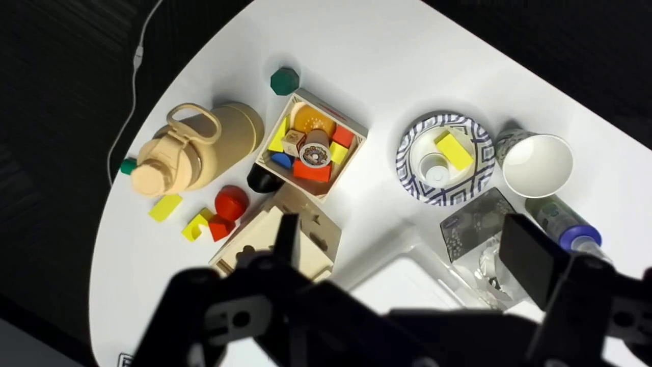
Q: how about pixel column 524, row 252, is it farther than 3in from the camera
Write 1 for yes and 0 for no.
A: 1
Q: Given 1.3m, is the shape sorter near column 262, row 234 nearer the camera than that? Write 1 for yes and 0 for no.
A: 1
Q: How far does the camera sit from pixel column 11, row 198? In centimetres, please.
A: Looks like 167.7cm.
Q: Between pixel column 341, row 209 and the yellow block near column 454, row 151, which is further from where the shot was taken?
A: Pixel column 341, row 209.
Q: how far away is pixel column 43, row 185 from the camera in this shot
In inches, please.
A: That's 64.3in.
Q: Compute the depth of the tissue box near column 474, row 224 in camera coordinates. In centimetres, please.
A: 59.3cm.
